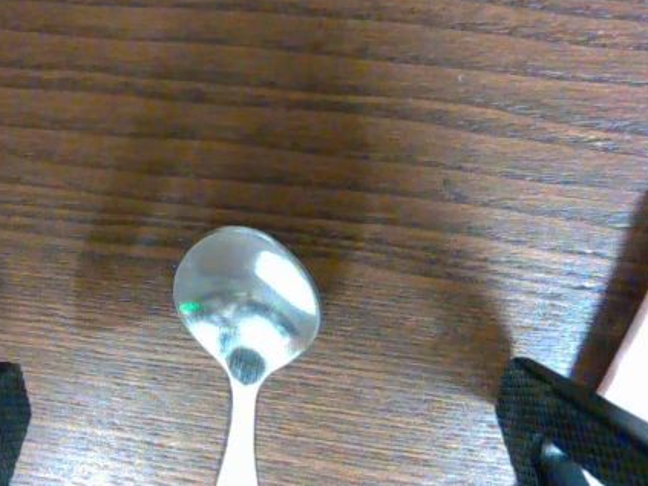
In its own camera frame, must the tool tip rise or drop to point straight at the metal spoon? Up.
